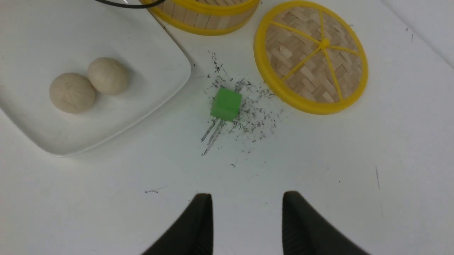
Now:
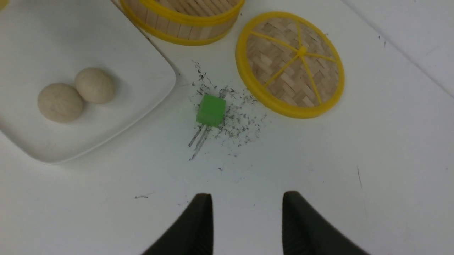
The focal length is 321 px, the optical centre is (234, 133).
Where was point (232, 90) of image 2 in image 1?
[249, 83]
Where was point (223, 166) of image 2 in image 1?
[236, 162]
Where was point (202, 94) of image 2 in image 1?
[217, 86]
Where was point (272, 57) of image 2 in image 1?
[292, 49]
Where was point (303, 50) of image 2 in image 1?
[325, 43]
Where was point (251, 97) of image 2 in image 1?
[268, 90]
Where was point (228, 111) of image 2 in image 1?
[244, 105]
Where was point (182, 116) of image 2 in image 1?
[195, 109]
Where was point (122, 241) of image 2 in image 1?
[131, 236]
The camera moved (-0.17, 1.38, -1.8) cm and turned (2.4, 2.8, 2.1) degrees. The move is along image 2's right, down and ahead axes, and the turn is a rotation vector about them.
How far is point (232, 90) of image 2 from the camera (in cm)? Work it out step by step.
Same point in image 1: (249, 83)
Lens distortion: small
Without the rotation = (249, 83) rotated by (-2.4, -2.8, -2.1) degrees = (232, 97)
Disparity in y = 97 - 90 = 7 px, too small to triangulate
Depth by eye ≈ 55.9 cm
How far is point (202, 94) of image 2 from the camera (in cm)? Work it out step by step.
Same point in image 1: (217, 86)
Lens distortion: small
Without the rotation = (217, 86) rotated by (-2.4, -2.8, -2.1) degrees = (200, 100)
Disparity in y = 100 - 94 = 6 px, too small to triangulate
Depth by eye ≈ 53.5 cm
